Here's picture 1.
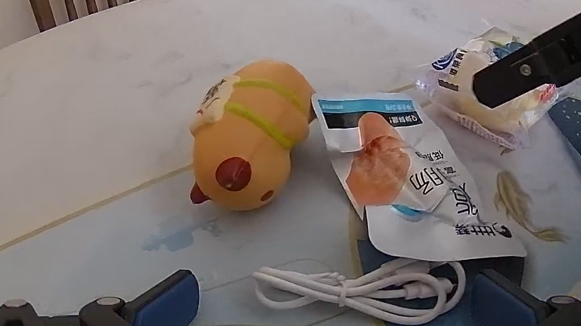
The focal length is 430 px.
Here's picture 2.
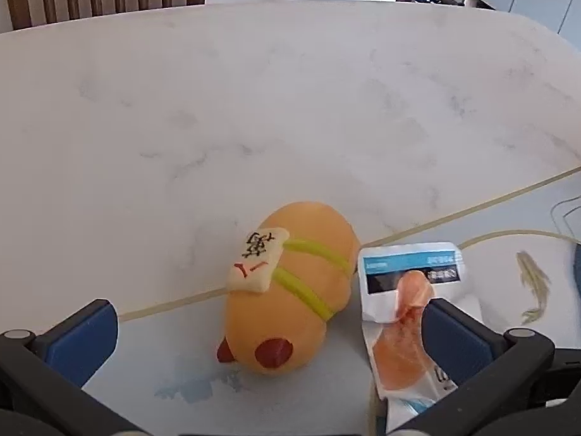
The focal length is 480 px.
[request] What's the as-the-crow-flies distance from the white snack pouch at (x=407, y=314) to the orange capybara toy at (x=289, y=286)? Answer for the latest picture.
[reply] 2.6 inches
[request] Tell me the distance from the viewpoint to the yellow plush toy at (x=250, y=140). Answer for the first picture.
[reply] 6.5 inches
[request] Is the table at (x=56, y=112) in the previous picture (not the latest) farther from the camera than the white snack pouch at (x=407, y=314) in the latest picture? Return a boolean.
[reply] true
